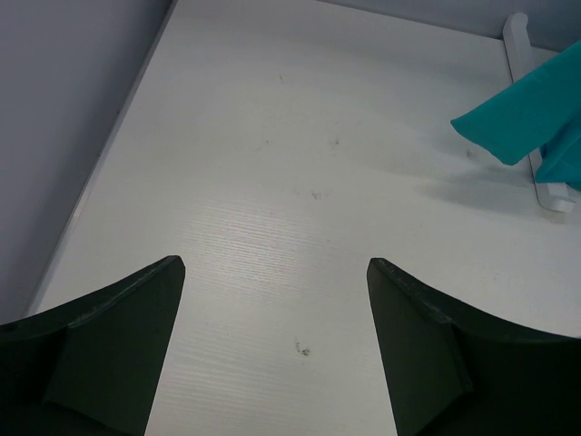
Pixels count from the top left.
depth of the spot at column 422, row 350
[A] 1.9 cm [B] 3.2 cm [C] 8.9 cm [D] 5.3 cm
C

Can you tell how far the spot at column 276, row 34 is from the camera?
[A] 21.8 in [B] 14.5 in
A

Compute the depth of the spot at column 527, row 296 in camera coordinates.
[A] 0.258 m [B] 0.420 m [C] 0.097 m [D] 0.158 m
B

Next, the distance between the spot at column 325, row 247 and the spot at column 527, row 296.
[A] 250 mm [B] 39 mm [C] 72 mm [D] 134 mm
A

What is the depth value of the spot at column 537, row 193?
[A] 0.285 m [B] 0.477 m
B

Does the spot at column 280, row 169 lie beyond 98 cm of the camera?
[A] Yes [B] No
B

